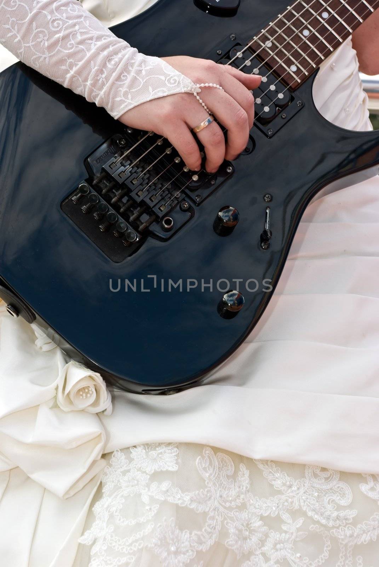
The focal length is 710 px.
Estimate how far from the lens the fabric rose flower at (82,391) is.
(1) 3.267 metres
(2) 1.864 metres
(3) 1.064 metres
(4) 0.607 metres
(4) 0.607 metres
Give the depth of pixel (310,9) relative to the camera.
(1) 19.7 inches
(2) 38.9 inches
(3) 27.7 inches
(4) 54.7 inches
(3) 27.7 inches
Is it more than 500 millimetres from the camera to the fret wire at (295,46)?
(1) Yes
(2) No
(1) Yes
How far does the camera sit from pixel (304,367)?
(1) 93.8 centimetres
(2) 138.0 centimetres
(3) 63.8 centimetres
(3) 63.8 centimetres
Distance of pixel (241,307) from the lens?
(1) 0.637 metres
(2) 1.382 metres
(1) 0.637 metres
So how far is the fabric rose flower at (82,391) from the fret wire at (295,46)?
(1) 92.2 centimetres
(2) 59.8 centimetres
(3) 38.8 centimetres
(3) 38.8 centimetres
